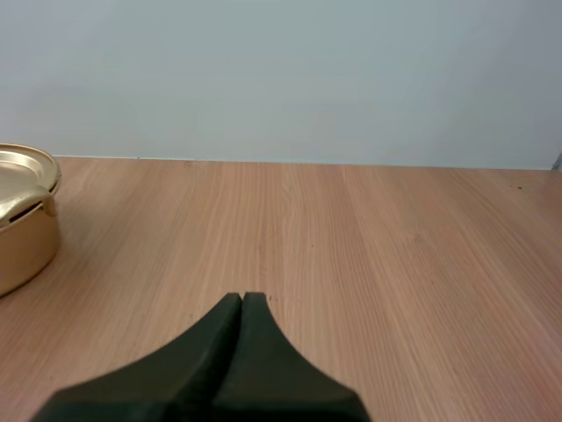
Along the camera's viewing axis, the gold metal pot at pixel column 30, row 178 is 0.293 m out.
